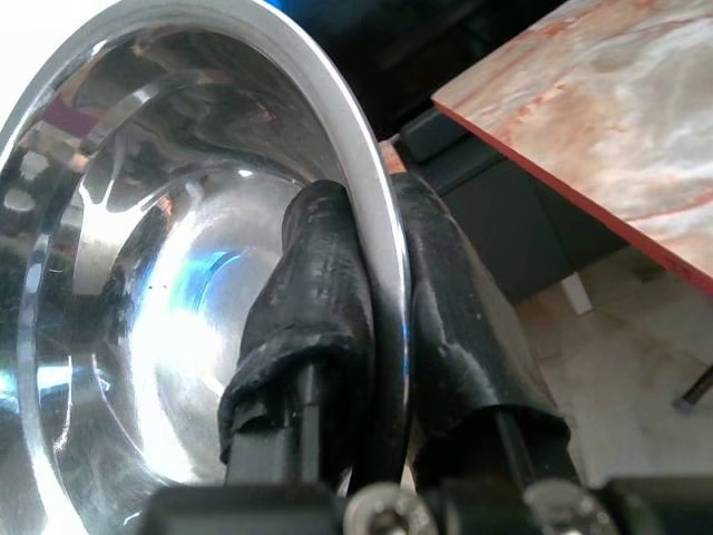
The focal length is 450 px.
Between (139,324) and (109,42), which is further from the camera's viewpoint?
(139,324)

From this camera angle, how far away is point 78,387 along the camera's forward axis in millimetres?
145

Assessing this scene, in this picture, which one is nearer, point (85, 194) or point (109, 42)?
point (109, 42)

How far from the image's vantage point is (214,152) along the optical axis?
0.426ft

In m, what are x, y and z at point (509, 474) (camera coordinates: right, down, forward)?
(0.022, 0.031, 0.065)

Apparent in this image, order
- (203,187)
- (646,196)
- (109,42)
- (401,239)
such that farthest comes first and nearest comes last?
(646,196) → (203,187) → (109,42) → (401,239)

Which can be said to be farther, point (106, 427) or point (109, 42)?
point (106, 427)

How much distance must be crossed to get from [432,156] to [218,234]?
82.6 centimetres

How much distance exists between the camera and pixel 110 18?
103 millimetres

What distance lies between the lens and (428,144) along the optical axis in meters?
0.900

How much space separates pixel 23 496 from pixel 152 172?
0.332 feet

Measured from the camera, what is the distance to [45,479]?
0.442 feet

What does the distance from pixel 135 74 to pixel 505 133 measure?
42.8cm

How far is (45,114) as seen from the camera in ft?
0.413

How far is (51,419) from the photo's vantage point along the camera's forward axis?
140 millimetres

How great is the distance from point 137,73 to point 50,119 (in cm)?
3.3

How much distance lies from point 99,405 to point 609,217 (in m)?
0.289

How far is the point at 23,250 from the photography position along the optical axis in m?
0.142

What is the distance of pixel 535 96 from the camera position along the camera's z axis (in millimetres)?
512

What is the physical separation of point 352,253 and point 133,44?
0.283 ft

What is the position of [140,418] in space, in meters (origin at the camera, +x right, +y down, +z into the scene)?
(-0.068, 0.049, 0.142)

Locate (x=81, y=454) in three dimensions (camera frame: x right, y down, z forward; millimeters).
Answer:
(-84, 59, 139)

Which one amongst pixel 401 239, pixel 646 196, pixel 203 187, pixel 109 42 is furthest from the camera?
pixel 646 196
